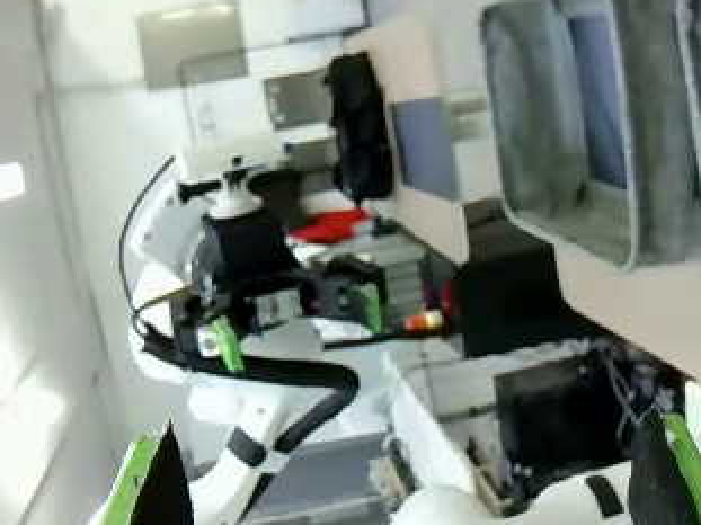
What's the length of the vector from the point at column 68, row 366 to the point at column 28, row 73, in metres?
1.963 m
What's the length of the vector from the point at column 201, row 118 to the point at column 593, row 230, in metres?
5.128 m
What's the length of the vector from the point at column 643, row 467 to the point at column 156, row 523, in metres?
0.083 m
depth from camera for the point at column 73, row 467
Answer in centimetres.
435.5 cm
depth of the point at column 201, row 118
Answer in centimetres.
560.1 cm
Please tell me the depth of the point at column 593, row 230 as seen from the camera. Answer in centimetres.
72.2 cm
